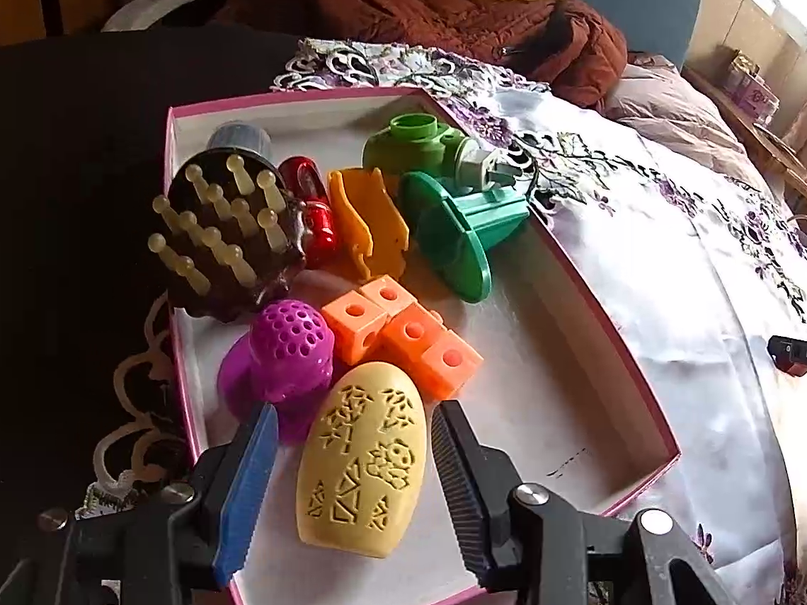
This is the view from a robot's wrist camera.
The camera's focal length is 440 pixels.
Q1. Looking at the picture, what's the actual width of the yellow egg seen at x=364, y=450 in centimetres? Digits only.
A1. 4.2

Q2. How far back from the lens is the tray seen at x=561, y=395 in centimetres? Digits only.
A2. 19.1

